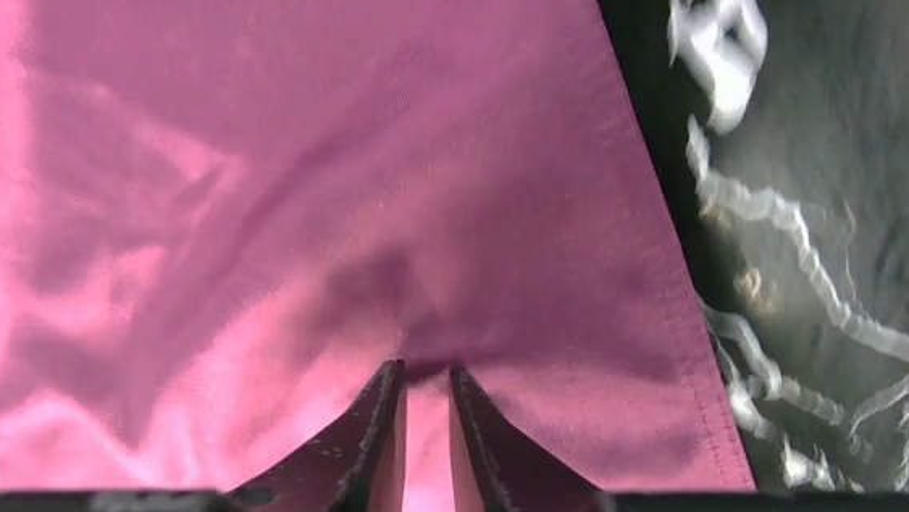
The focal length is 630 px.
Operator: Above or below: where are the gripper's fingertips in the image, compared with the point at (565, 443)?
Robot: above
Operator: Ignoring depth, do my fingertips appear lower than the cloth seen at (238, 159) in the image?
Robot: yep
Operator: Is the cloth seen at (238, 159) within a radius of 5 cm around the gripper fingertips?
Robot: nope
